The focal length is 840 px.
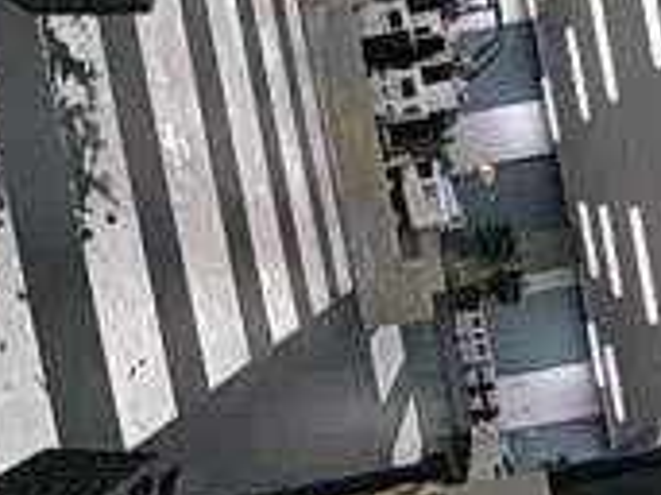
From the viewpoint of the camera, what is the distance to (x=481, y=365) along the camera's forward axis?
46.162ft

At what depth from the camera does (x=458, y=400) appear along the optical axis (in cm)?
1346.3

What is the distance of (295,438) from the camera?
4.241 metres

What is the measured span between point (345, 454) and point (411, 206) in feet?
14.108

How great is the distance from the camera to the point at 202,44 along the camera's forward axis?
12.842ft

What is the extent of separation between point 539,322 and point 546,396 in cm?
125.2

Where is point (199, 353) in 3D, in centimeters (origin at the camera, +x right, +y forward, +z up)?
(-46.3, 320.5, -38.8)

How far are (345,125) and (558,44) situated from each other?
18.415ft

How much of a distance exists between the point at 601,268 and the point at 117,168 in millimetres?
9737

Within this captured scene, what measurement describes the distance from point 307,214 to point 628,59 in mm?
3714

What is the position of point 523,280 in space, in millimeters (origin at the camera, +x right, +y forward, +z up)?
(3265, 13804, -552)

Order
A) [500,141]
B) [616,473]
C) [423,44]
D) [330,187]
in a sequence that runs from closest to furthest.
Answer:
[616,473] → [330,187] → [423,44] → [500,141]

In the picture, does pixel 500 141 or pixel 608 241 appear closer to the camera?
pixel 608 241

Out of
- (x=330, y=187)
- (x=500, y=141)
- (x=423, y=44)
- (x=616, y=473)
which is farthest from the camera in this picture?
(x=500, y=141)

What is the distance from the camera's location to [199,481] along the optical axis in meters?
2.996

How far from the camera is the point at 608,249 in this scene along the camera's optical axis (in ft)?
34.861

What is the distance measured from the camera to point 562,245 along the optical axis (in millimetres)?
13661

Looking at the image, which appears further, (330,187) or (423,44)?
(423,44)

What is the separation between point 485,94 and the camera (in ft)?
44.741

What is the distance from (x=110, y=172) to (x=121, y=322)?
481 millimetres

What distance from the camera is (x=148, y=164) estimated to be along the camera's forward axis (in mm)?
3082

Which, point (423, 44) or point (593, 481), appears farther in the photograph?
point (423, 44)

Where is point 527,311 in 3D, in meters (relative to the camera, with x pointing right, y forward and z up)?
(3.350, 13.890, -1.078)
